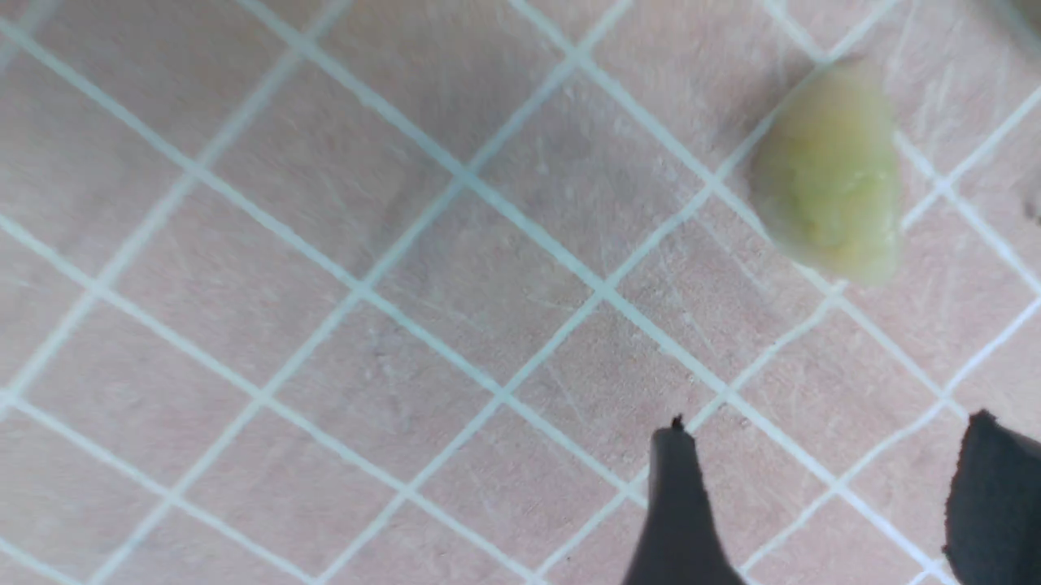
The length of the dumpling seen at x=829, y=175 is about fifty-two millimetres.
From where the picture was taken, the dumpling seen at x=829, y=175 is about one hundred seventy-one millimetres away.
